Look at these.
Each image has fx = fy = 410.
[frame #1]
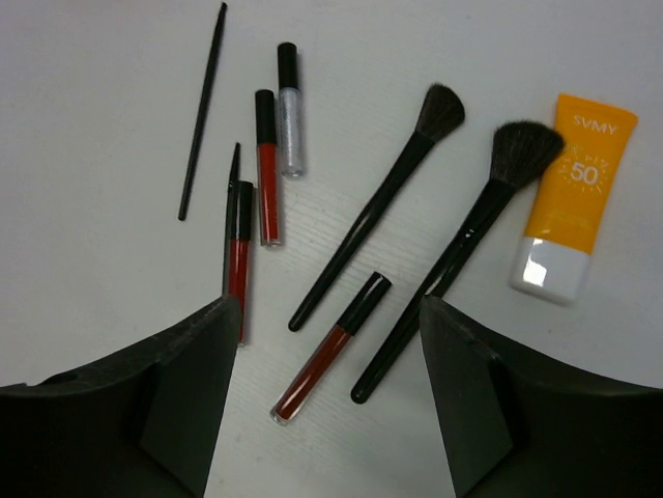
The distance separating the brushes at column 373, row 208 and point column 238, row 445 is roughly 16cm.
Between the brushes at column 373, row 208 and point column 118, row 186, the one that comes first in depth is the brushes at column 373, row 208.
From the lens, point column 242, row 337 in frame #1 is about 25cm away.
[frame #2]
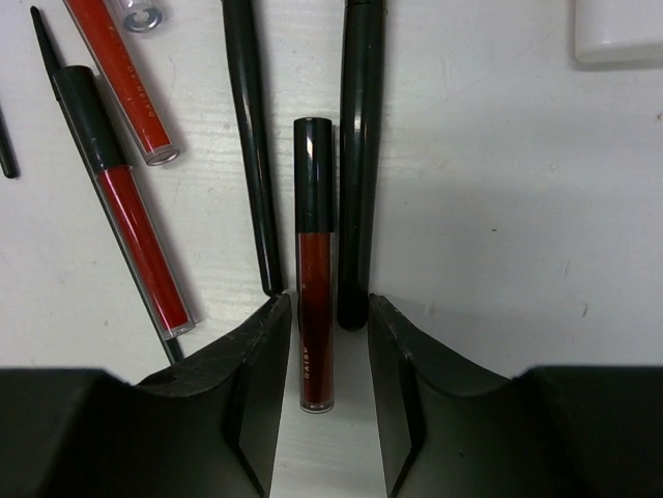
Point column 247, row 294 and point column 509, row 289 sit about 10cm from each other.
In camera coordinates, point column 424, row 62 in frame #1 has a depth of 26cm.
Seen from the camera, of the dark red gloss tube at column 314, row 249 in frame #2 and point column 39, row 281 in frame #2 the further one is point column 39, row 281 in frame #2.
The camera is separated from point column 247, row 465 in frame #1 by 24cm.
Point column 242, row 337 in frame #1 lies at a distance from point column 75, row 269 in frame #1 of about 13cm.
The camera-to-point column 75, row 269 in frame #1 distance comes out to 28cm.
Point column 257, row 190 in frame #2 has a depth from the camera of 14cm.
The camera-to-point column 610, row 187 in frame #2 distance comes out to 13cm.
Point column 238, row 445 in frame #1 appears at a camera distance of 24cm.
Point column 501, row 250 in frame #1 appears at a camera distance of 24cm.
